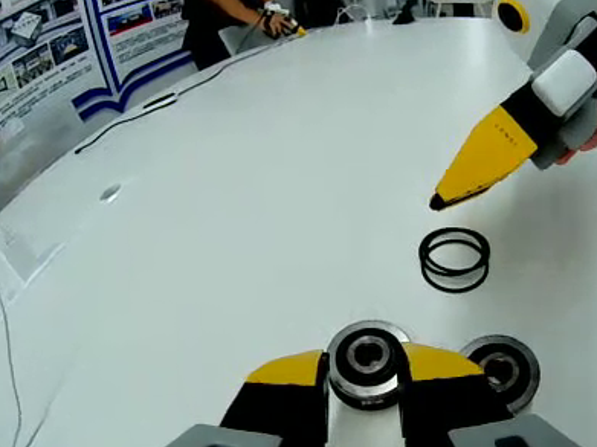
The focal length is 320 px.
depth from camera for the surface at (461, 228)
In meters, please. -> 0.205 meters
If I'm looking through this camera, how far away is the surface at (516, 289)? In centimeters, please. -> 15.6 centimeters
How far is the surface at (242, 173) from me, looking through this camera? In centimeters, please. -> 35.4 centimeters
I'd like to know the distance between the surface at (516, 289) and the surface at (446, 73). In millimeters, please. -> 459 millimeters
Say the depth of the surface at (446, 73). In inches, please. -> 18.8 inches
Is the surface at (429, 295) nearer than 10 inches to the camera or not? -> yep
